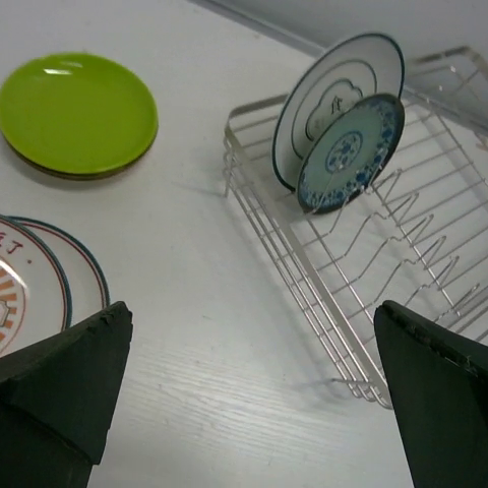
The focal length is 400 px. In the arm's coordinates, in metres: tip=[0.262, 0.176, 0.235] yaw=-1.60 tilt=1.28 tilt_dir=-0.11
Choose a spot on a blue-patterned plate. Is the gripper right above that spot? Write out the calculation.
Blue-patterned plate: pixel (352, 151)
Where the gripper would land: (179, 379)
Error right in the picture ≈ 0.157 m
Error up in the picture ≈ 0.228 m
Picture right, in the arm's axes = (cos(yaw), sin(yaw)) = (cos(-1.60), sin(-1.60)) = (-0.029, -1.000)
Picture up, in the arm's axes = (-sin(yaw), cos(yaw)) = (1.000, -0.029)
Move = error right × picture right + error up × picture up = 0.157 × (-0.029, -1.000) + 0.228 × (1.000, -0.029) = (0.223, -0.164) m
Goal = tip + move = (0.262, 0.176) + (0.223, -0.164) = (0.485, 0.012) m
Length of the move = √(0.223² + (-0.164)²) = 0.277 m
Lined up (within 0.02 m)? 0.277 ≥ 0.02, so no
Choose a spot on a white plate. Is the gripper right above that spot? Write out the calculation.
White plate: pixel (87, 285)
Where the gripper would land: (179, 379)
Error right in the picture ≈ -0.089 m
Error up in the picture ≈ 0.076 m
Picture right, in the arm's axes = (cos(yaw), sin(yaw)) = (cos(-1.60), sin(-1.60)) = (-0.029, -1.000)
Picture up, in the arm's axes = (-sin(yaw), cos(yaw)) = (1.000, -0.029)
Move = error right × picture right + error up × picture up = -0.089 × (-0.029, -1.000) + 0.076 × (1.000, -0.029) = (0.079, 0.087) m
Goal = tip + move = (0.262, 0.176) + (0.079, 0.087) = (0.341, 0.263) m
Length of the move = √(0.079² + 0.087²) = 0.118 m
Lined up (within 0.02 m)? 0.118 ≥ 0.02, so no
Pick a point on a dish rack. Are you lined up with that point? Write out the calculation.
Dish rack: pixel (436, 241)
Where the gripper would land: (179, 379)
Error right in the picture ≈ 0.317 m
Error up in the picture ≈ 0.178 m
Picture right, in the arm's axes = (cos(yaw), sin(yaw)) = (cos(-1.60), sin(-1.60)) = (-0.029, -1.000)
Picture up, in the arm's axes = (-sin(yaw), cos(yaw)) = (1.000, -0.029)
Move = error right × picture right + error up × picture up = 0.317 × (-0.029, -1.000) + 0.178 × (1.000, -0.029) = (0.169, -0.322) m
Goal = tip + move = (0.262, 0.176) + (0.169, -0.322) = (0.431, -0.146) m
Length of the move = √(0.169² + (-0.322)²) = 0.364 m
Lined up (within 0.02 m)? 0.364 ≥ 0.02, so no
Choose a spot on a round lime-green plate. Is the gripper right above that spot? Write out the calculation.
Round lime-green plate: pixel (76, 112)
Where the gripper would land: (179, 379)
Error right in the picture ≈ -0.129 m
Error up in the picture ≈ 0.259 m
Picture right, in the arm's axes = (cos(yaw), sin(yaw)) = (cos(-1.60), sin(-1.60)) = (-0.029, -1.000)
Picture up, in the arm's axes = (-sin(yaw), cos(yaw)) = (1.000, -0.029)
Move = error right × picture right + error up × picture up = -0.129 × (-0.029, -1.000) + 0.259 × (1.000, -0.029) = (0.263, 0.121) m
Goal = tip + move = (0.262, 0.176) + (0.263, 0.121) = (0.525, 0.297) m
Length of the move = √(0.263² + 0.121²) = 0.289 m
Lined up (within 0.02 m)? 0.289 ≥ 0.02, so no
